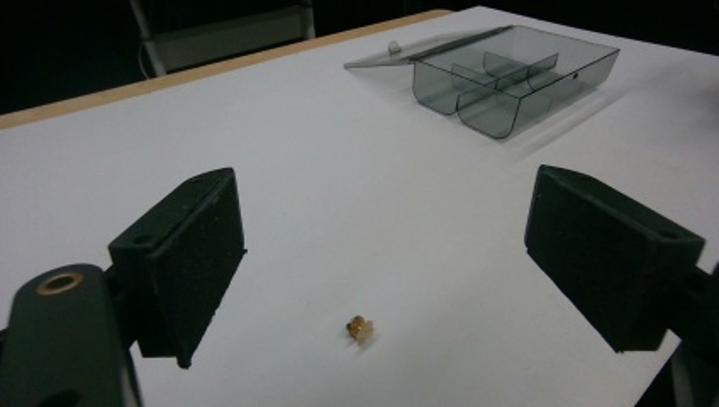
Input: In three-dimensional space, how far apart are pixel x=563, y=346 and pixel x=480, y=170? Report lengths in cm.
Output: 15.5 cm
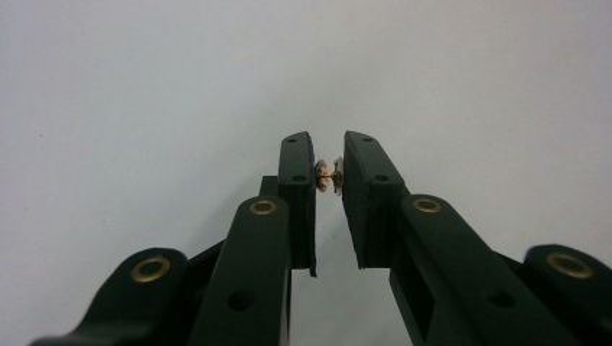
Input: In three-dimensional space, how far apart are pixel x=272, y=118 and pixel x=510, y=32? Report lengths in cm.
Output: 13.8 cm
